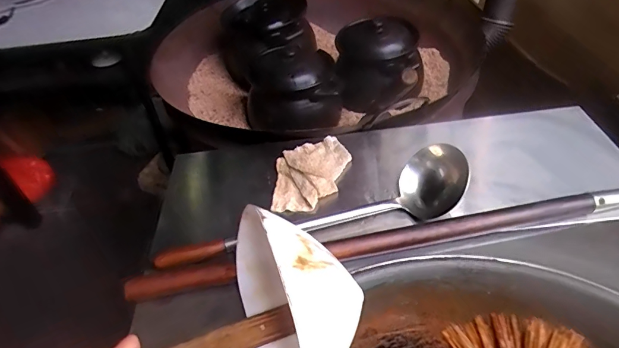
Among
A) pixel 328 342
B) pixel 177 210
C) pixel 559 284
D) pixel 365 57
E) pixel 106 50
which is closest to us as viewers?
pixel 328 342

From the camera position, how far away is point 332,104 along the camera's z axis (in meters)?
1.058

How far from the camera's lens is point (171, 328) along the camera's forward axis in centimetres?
60.1

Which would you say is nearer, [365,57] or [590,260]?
[590,260]

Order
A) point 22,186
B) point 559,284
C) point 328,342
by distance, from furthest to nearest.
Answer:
point 22,186 > point 559,284 > point 328,342

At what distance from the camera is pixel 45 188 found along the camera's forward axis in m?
1.610

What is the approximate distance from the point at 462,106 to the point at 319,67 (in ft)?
1.253

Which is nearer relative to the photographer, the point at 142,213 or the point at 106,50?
the point at 106,50

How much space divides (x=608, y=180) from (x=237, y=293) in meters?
0.641

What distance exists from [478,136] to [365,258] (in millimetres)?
357

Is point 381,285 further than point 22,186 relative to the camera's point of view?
No

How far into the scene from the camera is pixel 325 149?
81.5 cm

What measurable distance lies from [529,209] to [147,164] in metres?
1.490

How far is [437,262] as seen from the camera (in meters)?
0.614

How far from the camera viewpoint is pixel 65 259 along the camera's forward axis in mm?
1591

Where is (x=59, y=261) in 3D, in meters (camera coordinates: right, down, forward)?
(-0.944, 0.328, 1.585)

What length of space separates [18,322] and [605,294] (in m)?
1.687

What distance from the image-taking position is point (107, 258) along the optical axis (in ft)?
5.303

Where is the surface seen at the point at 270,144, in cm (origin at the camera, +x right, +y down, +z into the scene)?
(-7.8, -5.9, 84.1)

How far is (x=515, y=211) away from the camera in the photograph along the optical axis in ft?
2.096

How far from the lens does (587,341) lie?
0.564m

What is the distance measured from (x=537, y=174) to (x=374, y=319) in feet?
1.317

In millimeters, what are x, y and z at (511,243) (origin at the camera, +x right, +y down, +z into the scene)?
(313, 107, 649)
